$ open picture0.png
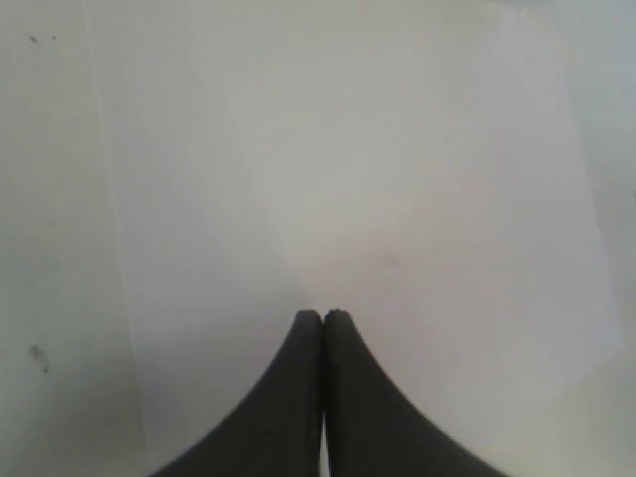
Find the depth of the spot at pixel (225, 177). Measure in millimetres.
About 144 mm from the camera.
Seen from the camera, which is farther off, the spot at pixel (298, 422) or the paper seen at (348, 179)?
I'd go with the paper seen at (348, 179).
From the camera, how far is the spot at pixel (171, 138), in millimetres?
About 136 mm.
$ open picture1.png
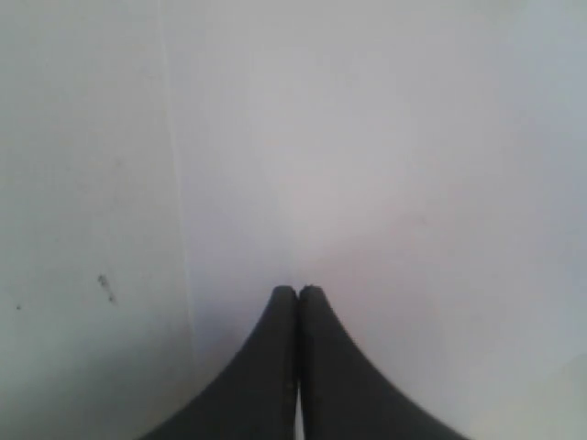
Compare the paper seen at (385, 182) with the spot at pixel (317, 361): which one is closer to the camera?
The spot at pixel (317, 361) is closer to the camera.
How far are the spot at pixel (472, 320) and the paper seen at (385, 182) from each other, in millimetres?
Around 68 mm, point to point.
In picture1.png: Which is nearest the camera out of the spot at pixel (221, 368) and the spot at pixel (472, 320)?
The spot at pixel (221, 368) is closer.
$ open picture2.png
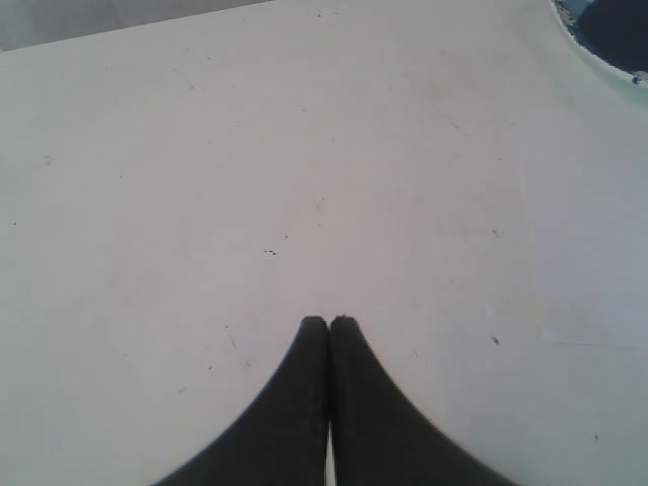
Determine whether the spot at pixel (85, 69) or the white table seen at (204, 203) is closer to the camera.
the white table seen at (204, 203)
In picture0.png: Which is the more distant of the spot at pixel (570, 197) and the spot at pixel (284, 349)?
The spot at pixel (570, 197) lies farther out.
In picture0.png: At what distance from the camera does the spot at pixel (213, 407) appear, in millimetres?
Around 128 mm.
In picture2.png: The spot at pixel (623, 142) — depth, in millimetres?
Maybe 340 mm.
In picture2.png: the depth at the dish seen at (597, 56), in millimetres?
About 404 mm.
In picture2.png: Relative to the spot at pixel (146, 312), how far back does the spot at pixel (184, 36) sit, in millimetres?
About 317 mm further away.
